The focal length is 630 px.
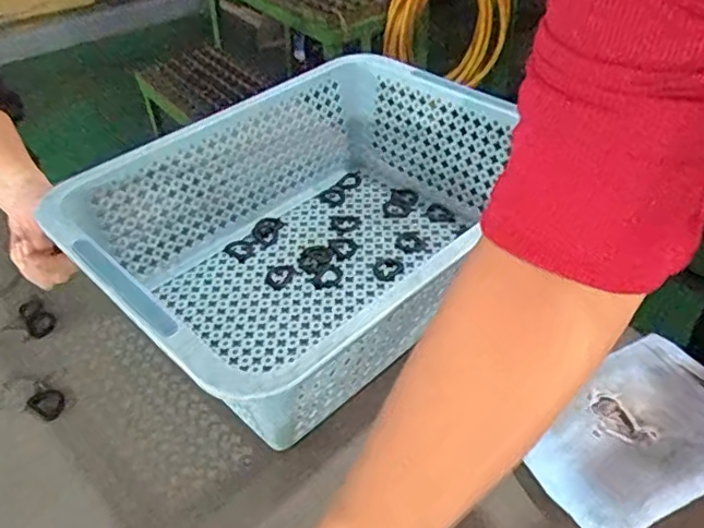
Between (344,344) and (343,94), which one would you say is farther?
(343,94)

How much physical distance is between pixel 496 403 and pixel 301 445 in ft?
0.660

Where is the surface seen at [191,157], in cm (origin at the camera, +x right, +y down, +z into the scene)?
(-15.1, -10.0, 58.7)

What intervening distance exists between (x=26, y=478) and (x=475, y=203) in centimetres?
46.7

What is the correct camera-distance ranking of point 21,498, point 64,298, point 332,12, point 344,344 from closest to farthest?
1. point 344,344
2. point 21,498
3. point 64,298
4. point 332,12

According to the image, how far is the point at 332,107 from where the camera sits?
69.8 cm

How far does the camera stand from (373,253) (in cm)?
62.0

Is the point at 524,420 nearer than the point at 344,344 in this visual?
Yes

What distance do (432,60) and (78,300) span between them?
1.481m

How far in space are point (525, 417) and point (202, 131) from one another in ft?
1.363

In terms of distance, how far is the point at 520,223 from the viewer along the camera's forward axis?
0.305 meters

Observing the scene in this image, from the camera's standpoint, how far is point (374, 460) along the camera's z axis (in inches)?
11.66

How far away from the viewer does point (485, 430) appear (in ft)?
0.974

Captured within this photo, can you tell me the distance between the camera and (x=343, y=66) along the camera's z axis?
2.238 feet

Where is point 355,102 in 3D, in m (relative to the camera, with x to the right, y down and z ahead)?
(0.003, -0.181, 0.704)

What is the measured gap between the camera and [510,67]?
1712 mm

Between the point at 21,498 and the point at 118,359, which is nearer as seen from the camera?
the point at 21,498

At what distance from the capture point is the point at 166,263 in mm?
601

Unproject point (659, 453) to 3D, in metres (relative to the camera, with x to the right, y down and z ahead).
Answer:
(0.201, 0.124, 0.420)

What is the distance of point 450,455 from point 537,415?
0.046 m

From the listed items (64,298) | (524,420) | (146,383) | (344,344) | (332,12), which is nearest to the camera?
(524,420)

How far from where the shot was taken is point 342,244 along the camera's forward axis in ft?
2.067

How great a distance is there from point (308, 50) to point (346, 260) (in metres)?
2.142
